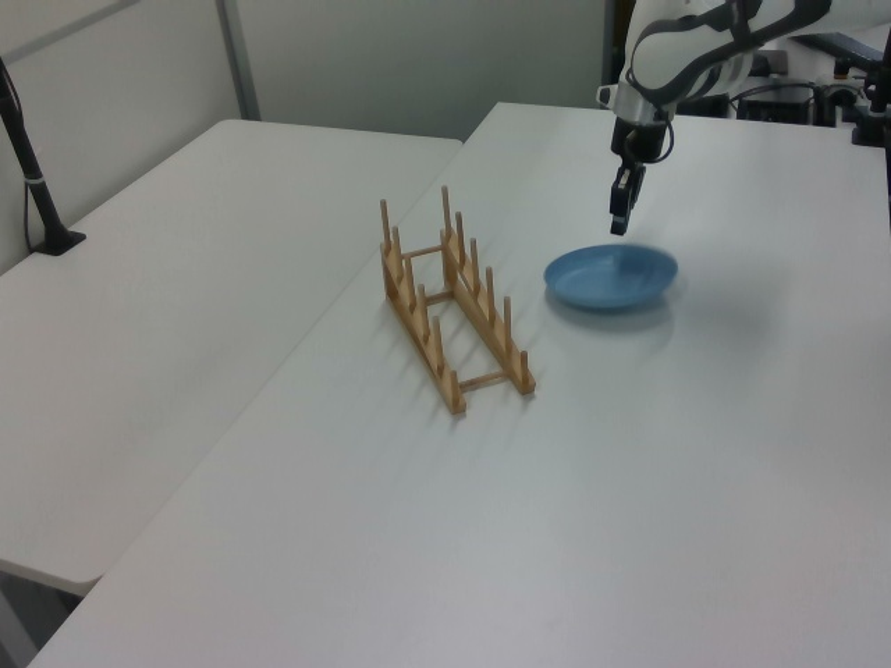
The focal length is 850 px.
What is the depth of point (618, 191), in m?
1.248
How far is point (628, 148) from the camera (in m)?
1.241
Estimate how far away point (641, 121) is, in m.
1.213
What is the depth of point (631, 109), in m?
1.211
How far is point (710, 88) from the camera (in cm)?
110.7
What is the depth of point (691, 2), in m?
1.136
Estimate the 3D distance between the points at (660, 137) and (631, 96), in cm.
7.8
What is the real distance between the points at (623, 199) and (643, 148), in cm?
7.9
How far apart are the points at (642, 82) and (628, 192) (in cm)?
19.4
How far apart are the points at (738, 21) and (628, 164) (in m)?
0.293
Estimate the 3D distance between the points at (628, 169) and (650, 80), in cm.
19.6
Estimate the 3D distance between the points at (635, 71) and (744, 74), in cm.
16.1
